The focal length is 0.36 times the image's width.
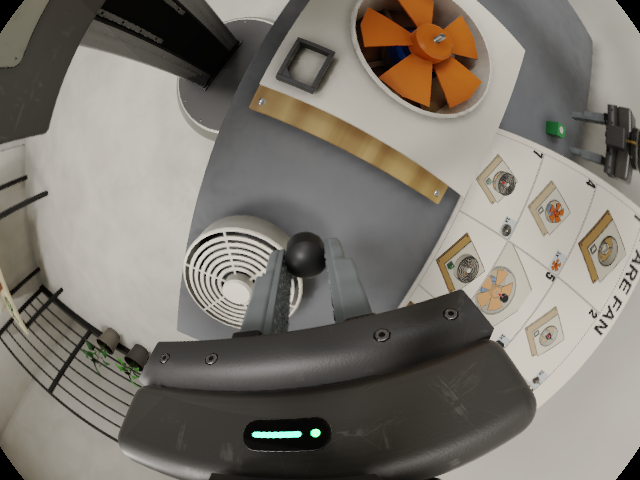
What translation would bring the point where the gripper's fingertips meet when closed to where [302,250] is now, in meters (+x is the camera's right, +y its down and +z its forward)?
(-0.002, -0.005, -0.022)

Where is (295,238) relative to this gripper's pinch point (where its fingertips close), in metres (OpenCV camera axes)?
(-0.007, -0.012, -0.012)

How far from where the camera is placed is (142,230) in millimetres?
1104

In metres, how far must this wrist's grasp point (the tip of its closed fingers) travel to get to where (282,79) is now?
0.144

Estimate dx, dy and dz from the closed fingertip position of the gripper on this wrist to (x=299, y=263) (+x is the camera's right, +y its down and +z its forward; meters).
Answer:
(-0.003, 0.002, -0.021)

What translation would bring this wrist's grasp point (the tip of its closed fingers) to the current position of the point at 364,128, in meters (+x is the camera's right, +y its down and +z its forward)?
(0.048, -0.110, 0.033)

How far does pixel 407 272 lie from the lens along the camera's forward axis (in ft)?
1.140

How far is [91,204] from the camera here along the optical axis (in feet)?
3.245

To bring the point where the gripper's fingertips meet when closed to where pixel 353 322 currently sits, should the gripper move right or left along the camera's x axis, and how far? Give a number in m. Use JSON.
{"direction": "right", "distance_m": 0.018}

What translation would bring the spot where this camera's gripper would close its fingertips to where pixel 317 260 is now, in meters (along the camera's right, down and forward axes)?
(0.007, 0.001, -0.020)

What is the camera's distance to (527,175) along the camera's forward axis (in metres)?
0.208

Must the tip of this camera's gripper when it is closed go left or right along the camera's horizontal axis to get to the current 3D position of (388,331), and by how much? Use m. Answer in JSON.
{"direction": "right", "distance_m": 0.027}

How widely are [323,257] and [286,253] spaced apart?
0.072 ft

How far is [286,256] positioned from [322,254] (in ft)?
0.070

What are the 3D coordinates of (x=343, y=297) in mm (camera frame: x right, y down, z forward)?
(10, 23, 91)

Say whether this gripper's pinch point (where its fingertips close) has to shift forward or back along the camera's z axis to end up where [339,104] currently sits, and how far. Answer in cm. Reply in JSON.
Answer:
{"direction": "forward", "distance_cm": 2.3}

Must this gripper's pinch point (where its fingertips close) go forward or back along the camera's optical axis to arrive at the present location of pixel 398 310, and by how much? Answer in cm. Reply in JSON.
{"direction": "back", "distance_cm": 9.0}

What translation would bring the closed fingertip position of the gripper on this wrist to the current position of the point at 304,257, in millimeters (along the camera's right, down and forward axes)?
(0, -1, -22)

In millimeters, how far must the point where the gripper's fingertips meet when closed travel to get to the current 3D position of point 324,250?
18

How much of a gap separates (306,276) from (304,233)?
0.027 meters
